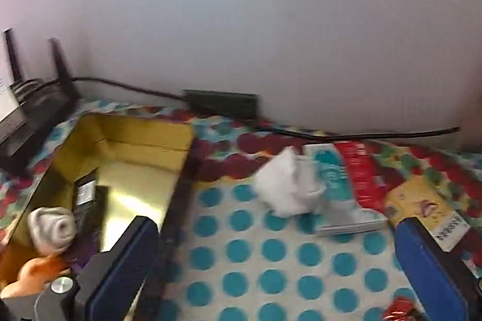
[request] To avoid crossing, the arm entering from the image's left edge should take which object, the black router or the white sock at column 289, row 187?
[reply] The black router.
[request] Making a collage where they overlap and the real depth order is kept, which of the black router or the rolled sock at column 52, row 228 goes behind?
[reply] The black router.
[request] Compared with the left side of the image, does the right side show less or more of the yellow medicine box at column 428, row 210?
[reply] More.
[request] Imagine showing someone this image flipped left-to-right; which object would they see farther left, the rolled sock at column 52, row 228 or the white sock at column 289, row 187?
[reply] The white sock.
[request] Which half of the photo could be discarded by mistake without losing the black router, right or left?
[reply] Right.
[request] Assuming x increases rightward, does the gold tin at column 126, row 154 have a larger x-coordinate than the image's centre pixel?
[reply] No.
